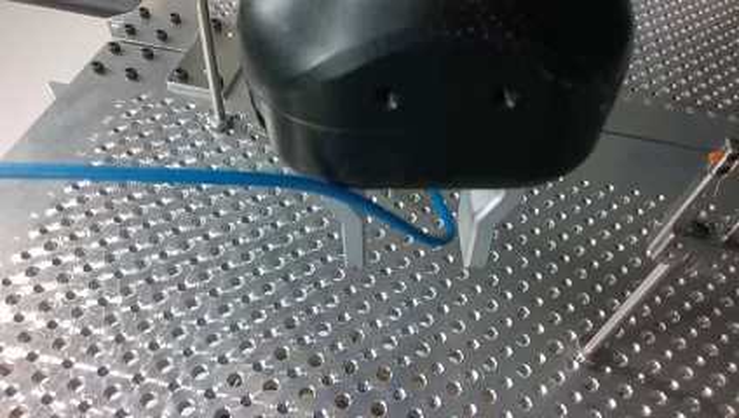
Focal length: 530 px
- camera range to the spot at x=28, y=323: 30.2 centimetres
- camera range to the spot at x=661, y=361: 32.5 centimetres
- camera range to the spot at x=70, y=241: 33.8 centimetres
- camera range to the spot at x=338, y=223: 36.8 centimetres
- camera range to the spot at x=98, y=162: 38.3 centimetres
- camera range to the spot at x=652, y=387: 31.4 centimetres
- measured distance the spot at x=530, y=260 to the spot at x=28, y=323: 31.2 centimetres
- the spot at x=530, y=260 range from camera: 36.5 centimetres
